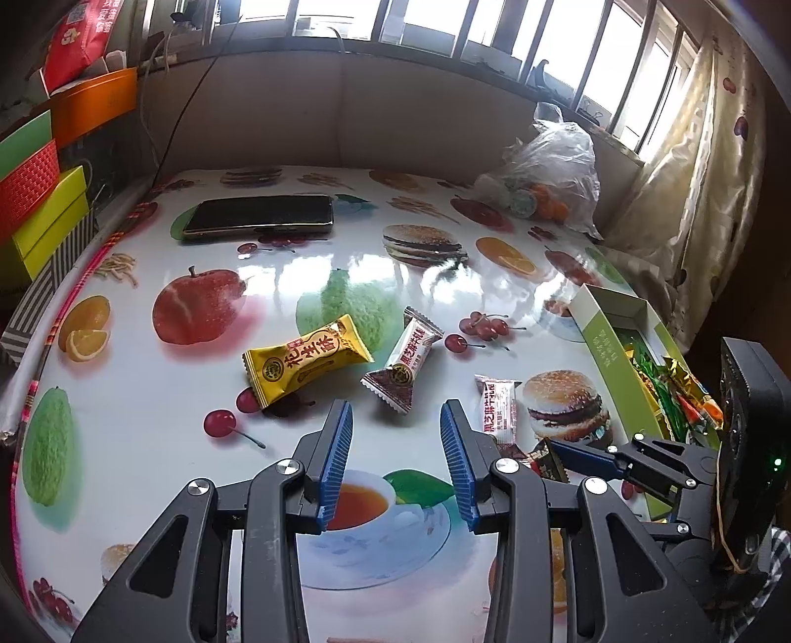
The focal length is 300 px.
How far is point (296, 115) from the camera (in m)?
0.37
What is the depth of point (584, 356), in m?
0.25
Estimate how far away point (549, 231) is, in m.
0.44
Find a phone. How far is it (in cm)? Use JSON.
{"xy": [260, 215], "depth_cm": 28.0}
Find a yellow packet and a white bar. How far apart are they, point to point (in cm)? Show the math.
Yellow packet: at (304, 361), depth ≈ 17.1 cm
White bar: at (408, 361), depth ≈ 18.7 cm
Gap in the image plane ≈ 6.1 cm
Depth gap = 18.7 - 17.1 = 1.6 cm
Distance = √(gap in the image plane² + depth gap²) = √(6.1² + 1.6²) = 6.3 cm
